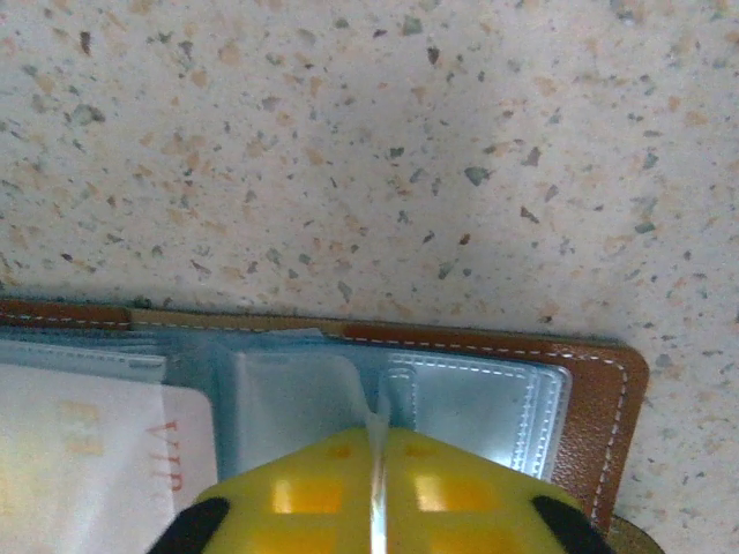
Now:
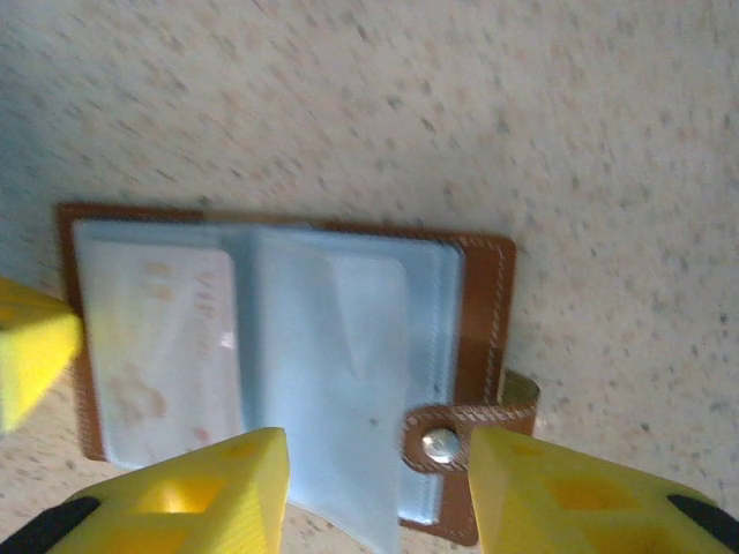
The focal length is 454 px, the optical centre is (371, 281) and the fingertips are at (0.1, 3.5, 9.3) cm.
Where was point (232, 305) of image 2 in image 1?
[211, 464]
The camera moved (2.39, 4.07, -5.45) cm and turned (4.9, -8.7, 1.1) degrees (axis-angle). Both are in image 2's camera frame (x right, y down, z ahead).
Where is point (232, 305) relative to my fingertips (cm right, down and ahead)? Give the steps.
Same point in image 1: (211, 464)
Lens distortion: small
Corrected for the turn = (211, 464) rotated by (-4.9, 8.7, -1.1) degrees = (284, 505)
Disparity in y = 505 − 305 = 200 px
Pixels from centre = 505 − 281 = 224 px
Depth = (focal length × move down − pixels from centre × move ahead) / disparity = (454 × 4.07 − 224 × (-5.45)) / 200 = (1847.78 − (-1220.8)) / 200 = 3068.58 / 200 = 15.3 cm
Right of the camera = (x − centre x) × depth / focal length = (232 − 371) × 15.3 / 454 = -4.7 cm
Down from the camera = (y − centre y) × depth / focal length = (305 − 281) × 15.3 / 454 = 0.8 cm
Offset = (right, down, depth) − fingertips = (-4.7, 0.8, 15.3) − (0.1, 3.5, 9.3) = (-4.8, -2.7, 6.0) cm
Between the fingers? no
